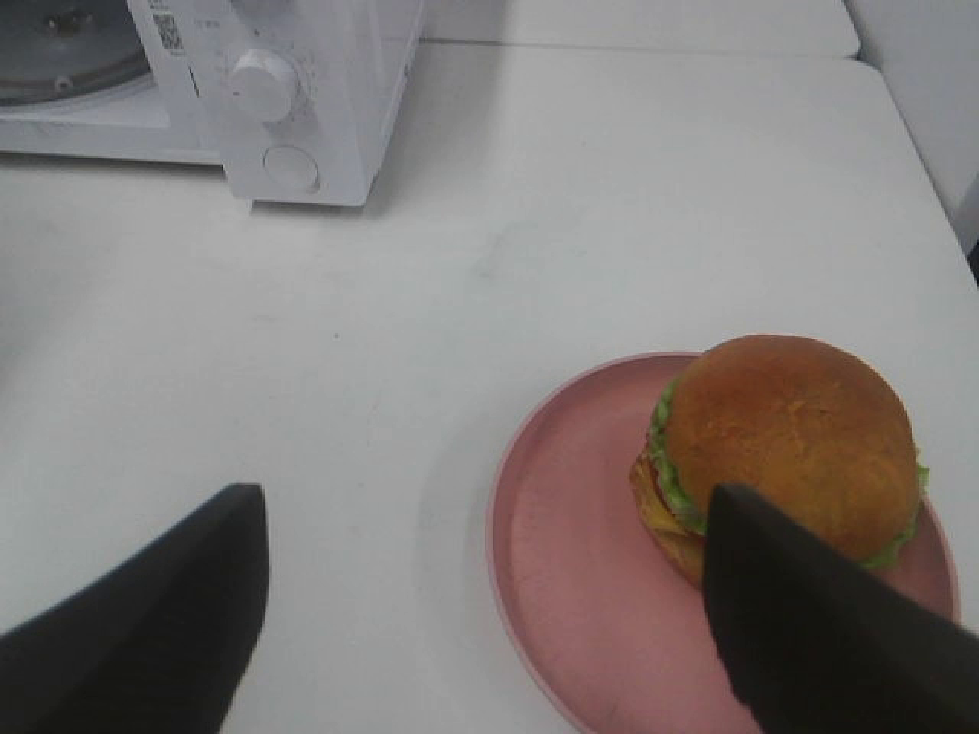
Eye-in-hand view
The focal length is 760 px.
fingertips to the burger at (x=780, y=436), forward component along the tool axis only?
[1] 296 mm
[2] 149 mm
[2]

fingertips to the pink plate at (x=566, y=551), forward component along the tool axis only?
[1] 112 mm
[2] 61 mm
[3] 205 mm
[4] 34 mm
[3]

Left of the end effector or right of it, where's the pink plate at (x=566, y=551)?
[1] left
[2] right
[2]

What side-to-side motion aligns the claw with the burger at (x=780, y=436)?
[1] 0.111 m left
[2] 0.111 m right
[2]

